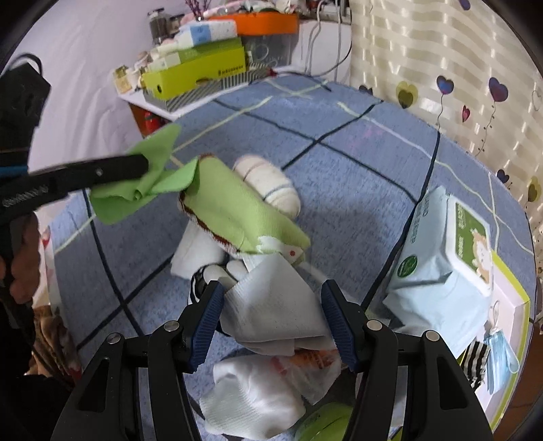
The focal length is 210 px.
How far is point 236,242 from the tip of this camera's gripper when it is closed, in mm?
42

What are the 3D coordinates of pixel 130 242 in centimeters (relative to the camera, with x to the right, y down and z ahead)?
(-16.2, 1.3, 20.2)

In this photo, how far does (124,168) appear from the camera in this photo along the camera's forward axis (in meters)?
0.116

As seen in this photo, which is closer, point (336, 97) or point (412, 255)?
point (412, 255)

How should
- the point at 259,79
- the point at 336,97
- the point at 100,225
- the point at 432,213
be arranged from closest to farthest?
the point at 432,213 → the point at 100,225 → the point at 336,97 → the point at 259,79

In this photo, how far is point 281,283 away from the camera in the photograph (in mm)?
114

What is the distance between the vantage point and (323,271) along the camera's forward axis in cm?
18.1

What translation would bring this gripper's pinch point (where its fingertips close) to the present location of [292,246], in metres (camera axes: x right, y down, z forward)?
(0.013, -0.026, 0.012)

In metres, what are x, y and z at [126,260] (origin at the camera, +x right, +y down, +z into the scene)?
(-0.160, 0.033, 0.190)

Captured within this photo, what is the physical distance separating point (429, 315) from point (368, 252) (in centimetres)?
8.9

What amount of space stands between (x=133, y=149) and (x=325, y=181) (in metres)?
0.206

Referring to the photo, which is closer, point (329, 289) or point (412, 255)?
point (329, 289)

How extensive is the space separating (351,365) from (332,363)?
1.84 inches

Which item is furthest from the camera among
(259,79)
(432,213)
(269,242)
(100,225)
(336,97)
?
(259,79)

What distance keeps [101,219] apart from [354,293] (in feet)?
0.711

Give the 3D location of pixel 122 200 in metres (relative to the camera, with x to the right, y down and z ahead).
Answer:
(-0.108, -0.022, 0.123)

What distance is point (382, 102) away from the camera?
0.380m

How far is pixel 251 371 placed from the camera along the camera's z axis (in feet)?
0.368

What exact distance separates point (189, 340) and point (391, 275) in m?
0.181

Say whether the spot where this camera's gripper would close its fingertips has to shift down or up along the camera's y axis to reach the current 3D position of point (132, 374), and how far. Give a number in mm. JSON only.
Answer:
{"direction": "down", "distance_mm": 20}

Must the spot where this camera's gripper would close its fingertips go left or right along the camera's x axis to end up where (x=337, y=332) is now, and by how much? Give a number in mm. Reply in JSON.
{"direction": "right", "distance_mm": 29}

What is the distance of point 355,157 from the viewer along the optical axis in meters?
0.262

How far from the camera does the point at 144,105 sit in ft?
1.539

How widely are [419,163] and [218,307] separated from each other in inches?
13.75

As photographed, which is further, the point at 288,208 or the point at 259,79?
the point at 259,79

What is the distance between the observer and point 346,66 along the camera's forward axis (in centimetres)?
46.7

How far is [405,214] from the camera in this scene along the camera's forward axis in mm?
208
